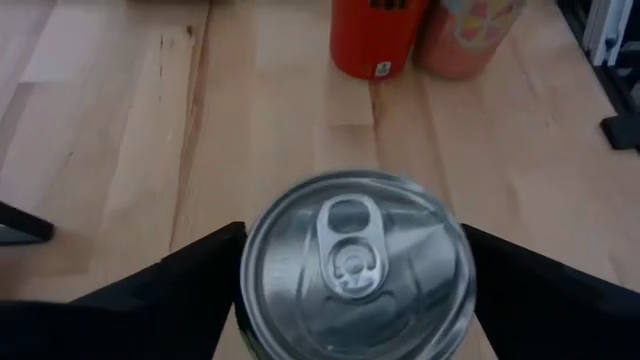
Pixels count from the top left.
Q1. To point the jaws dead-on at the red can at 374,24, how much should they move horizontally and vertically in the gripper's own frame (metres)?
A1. 0.024 to the right; 0.081 up

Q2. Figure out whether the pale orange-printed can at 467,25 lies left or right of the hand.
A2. right

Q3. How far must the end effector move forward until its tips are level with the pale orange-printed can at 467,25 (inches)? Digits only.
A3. 5.7

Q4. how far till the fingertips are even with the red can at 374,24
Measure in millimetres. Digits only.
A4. 139

